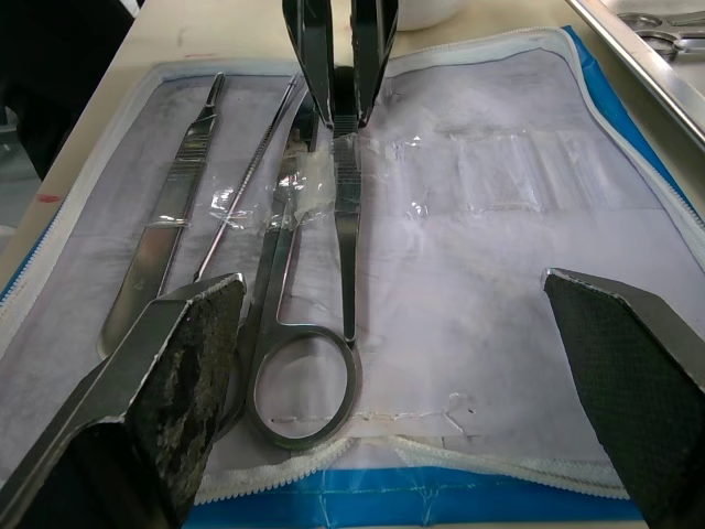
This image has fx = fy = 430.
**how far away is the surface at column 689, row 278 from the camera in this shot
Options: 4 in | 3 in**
4 in

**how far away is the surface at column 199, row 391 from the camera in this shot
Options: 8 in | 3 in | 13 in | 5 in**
3 in

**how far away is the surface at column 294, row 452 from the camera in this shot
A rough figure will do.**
3 in

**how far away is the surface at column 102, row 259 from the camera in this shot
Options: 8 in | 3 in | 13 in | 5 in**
5 in

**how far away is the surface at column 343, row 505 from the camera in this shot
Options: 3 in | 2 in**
3 in

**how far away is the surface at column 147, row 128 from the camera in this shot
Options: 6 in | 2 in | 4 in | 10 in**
6 in

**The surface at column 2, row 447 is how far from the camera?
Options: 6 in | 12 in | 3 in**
3 in

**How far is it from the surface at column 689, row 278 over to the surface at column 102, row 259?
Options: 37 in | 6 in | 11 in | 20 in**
6 in

